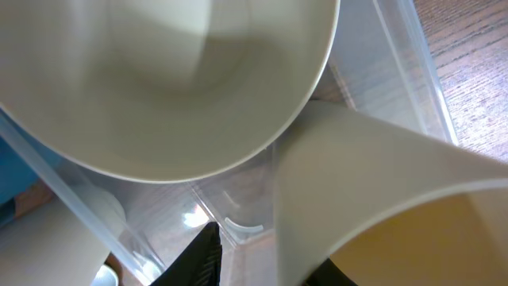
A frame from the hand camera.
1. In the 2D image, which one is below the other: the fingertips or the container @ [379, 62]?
the fingertips
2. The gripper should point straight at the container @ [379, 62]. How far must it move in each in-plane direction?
101 millimetres right, 40 millimetres up
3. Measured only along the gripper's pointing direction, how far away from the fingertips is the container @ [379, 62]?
about 144 millimetres
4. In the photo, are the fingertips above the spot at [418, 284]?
yes
